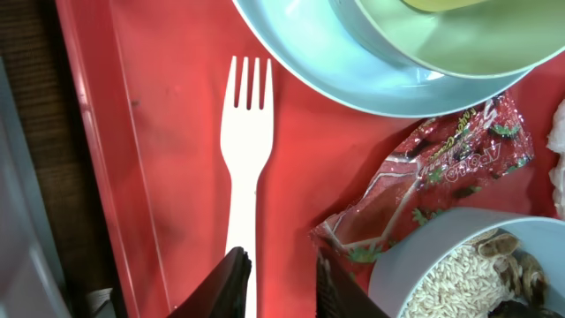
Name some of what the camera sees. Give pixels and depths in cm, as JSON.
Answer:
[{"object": "fork", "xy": [250, 159], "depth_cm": 14.6}]

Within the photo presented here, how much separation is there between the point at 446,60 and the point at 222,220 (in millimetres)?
135

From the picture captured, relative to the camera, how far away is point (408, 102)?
0.459ft

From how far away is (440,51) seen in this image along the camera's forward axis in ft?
0.456

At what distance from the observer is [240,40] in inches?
5.37

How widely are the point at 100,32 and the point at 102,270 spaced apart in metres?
0.118

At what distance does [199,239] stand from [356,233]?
0.274 feet

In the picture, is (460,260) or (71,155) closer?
(71,155)

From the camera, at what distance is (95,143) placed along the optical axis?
0.406 feet

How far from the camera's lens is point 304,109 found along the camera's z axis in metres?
0.147

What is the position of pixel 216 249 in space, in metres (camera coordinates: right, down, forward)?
(-0.036, 0.048, 0.155)

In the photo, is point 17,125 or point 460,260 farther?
point 460,260

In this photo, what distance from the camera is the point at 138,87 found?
13.4 cm

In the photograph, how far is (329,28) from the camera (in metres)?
0.136

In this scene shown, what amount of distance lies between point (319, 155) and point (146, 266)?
10.6 cm

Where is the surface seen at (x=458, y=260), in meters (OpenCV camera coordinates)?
(0.101, 0.058, 0.164)

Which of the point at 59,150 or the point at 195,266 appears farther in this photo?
the point at 195,266

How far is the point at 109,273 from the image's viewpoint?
0.151 m
